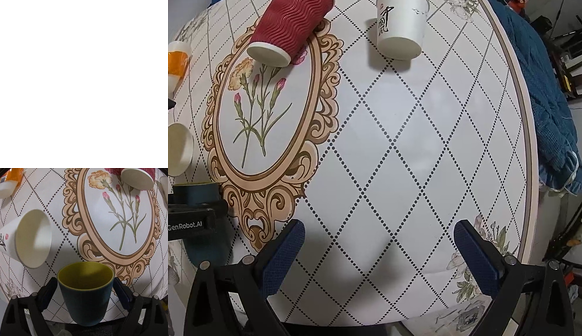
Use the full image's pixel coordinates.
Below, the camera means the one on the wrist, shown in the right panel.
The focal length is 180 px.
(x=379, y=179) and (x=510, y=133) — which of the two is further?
(x=510, y=133)

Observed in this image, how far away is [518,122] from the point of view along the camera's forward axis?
0.225 meters

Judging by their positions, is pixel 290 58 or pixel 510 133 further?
pixel 510 133

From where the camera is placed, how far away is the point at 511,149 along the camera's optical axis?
22.1cm

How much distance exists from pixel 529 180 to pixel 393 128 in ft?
0.829

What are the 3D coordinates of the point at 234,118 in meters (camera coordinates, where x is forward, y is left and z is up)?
(0.174, 0.181, 0.064)

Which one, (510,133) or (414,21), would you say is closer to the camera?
(414,21)

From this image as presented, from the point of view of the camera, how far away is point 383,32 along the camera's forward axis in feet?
0.515

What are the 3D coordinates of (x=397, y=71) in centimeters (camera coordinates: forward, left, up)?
(20.1, -2.7, 12.0)

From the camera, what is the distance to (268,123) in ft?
0.593

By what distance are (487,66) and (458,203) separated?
0.226 metres

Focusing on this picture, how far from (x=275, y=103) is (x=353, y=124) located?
3.91 inches

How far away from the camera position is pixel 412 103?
20.2 cm

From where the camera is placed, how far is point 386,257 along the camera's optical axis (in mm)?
193

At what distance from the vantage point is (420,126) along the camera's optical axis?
0.202 meters

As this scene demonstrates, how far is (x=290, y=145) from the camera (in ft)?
0.604

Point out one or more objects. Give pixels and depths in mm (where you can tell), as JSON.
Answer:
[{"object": "orange-labelled bottle", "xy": [172, 64]}, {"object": "blue cloth", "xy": [550, 102]}, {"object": "red ribbed cup", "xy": [292, 20]}, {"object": "patterned tablecloth", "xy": [410, 146], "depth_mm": 200}]

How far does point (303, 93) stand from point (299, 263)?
19.9 cm
